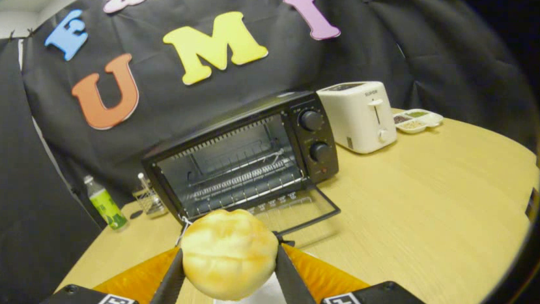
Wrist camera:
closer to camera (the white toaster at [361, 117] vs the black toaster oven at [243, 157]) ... white toaster
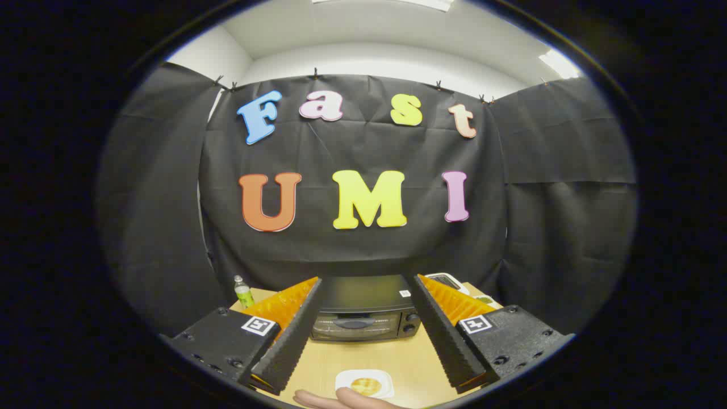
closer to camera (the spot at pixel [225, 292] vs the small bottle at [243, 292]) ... small bottle at [243, 292]
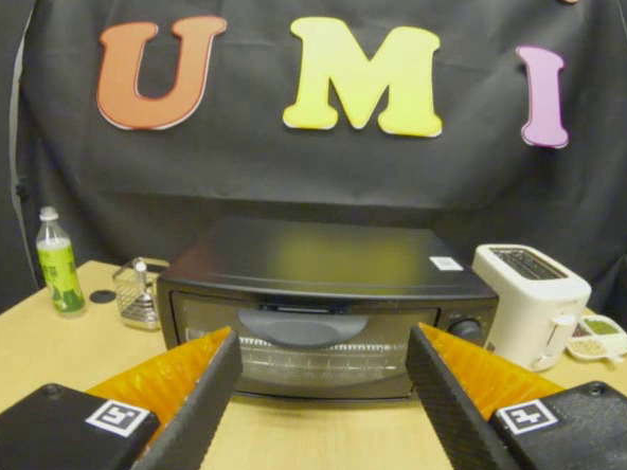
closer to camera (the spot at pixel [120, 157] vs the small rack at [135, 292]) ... small rack at [135, 292]
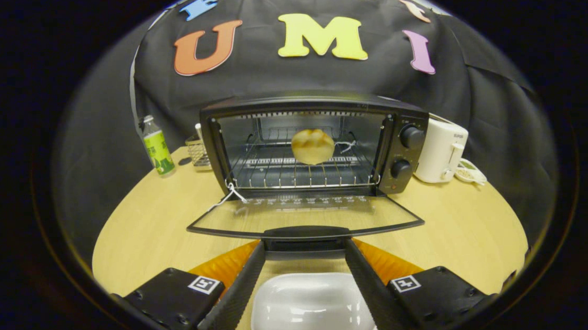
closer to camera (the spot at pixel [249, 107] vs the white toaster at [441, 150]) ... spot at pixel [249, 107]
